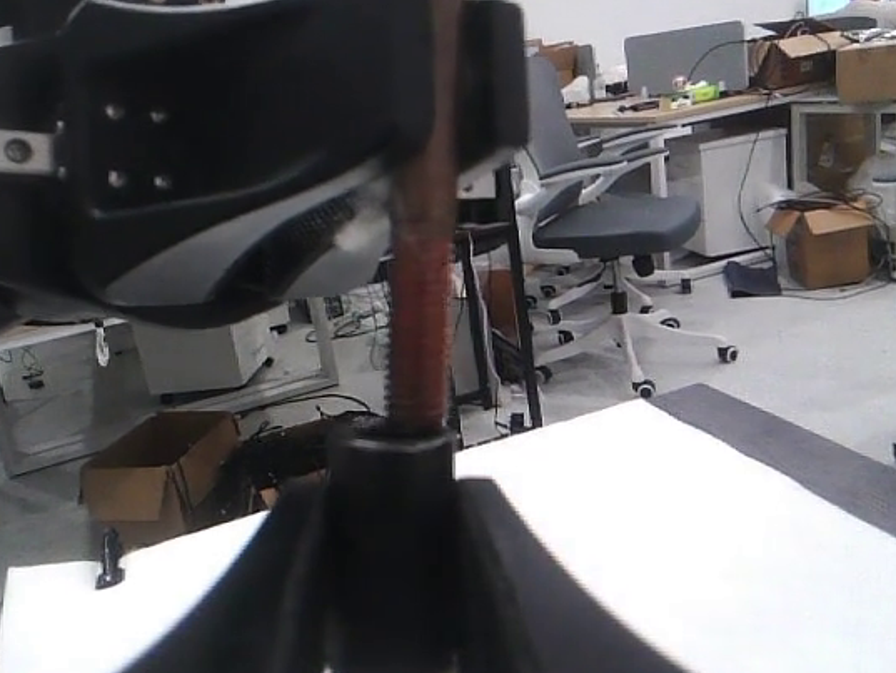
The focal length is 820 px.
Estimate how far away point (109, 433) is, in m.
2.915
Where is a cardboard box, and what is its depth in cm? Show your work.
Position in the image: (145, 483)
Endpoints: (100, 522), (236, 428)
Span in pixels = sqrt((236 - 100)**2 + (522 - 428)**2) = 165 px
True span ~ 41.7 cm
Depth = focal length * true span / span in pixels = 820 * 41.7 / 165 = 207.2 cm
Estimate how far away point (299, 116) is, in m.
0.120
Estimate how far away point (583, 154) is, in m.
2.715
